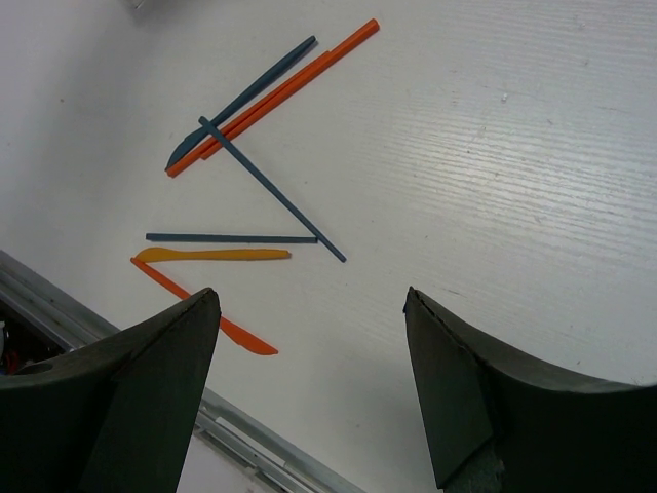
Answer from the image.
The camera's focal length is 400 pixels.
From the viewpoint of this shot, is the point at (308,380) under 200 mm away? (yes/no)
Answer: no
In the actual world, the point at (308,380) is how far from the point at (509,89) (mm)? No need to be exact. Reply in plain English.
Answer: Estimated: 248 mm.
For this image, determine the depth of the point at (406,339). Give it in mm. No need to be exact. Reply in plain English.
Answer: I'd say 277 mm.
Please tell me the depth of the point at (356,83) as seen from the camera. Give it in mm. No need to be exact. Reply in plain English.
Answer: I'd estimate 304 mm.
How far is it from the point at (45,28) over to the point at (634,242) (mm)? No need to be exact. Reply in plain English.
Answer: Around 660 mm.
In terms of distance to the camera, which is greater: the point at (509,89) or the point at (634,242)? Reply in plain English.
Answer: The point at (509,89) is deeper.
